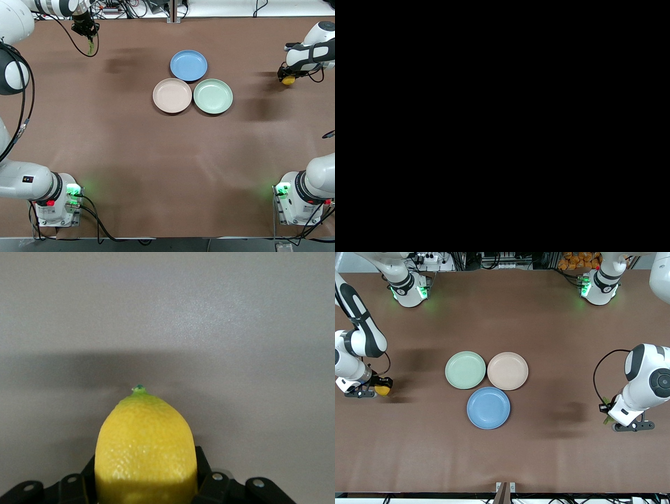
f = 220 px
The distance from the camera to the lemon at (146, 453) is 12 cm.
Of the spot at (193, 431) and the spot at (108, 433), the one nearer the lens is the spot at (108, 433).
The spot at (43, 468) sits 18 cm from the camera.
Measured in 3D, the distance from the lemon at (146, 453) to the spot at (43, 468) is 11 cm.
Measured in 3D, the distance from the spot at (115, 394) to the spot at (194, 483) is 9 cm.
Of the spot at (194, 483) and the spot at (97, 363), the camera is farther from the spot at (97, 363).
